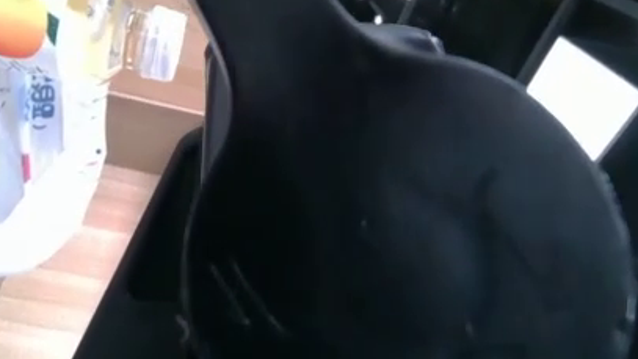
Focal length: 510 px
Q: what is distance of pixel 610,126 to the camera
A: Around 2.855 metres.
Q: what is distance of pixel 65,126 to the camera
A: Around 0.467 metres.
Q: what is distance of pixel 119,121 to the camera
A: Around 0.859 metres.
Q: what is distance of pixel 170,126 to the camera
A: Around 0.880 metres.
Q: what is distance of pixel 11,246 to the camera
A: Around 0.364 metres.
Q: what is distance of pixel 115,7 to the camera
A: Around 0.244 metres.
